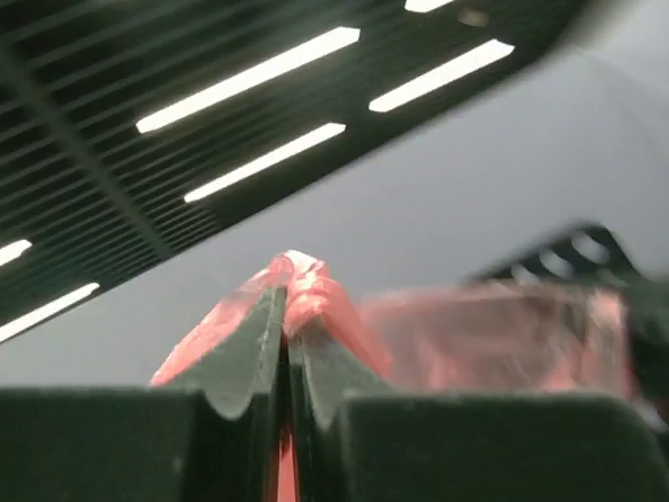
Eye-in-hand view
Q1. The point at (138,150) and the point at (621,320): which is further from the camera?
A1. point at (138,150)

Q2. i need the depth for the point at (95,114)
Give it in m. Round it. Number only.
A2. 1.7

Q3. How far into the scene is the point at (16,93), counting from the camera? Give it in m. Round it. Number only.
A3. 1.5

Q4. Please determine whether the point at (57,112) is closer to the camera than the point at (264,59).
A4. yes

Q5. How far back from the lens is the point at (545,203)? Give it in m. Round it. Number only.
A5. 0.9

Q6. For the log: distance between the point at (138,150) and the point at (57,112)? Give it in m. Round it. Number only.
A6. 0.4

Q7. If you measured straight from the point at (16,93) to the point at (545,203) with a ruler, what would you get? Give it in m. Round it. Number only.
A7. 1.5

